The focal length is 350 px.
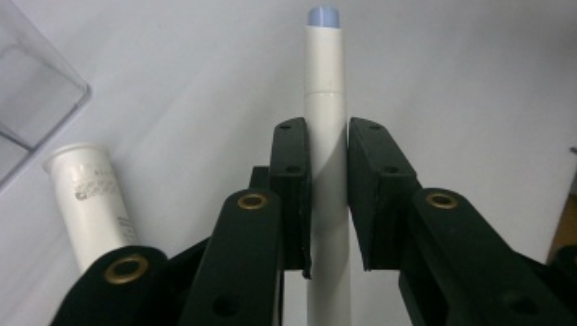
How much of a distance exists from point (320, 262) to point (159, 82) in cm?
14.3

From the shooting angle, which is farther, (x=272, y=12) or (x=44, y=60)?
(x=272, y=12)

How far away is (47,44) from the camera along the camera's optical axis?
0.520ft

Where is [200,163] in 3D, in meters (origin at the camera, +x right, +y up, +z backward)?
(-0.044, 0.000, -0.178)

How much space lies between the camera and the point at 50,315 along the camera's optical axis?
15.5cm

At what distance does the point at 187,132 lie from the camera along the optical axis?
7.24 inches

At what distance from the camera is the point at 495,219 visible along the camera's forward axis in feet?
0.552

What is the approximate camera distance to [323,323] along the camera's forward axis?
0.095 m

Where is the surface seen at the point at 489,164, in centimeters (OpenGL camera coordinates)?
(10.5, -0.1, -17.8)

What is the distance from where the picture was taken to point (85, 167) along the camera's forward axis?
152 mm

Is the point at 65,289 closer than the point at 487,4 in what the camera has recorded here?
Yes

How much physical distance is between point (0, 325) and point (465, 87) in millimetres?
252

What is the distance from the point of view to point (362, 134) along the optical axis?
0.320 ft

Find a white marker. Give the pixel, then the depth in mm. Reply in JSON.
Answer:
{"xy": [327, 116], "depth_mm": 101}

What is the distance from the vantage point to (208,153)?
180mm

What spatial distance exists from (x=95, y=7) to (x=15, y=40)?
82mm

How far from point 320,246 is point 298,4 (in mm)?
165
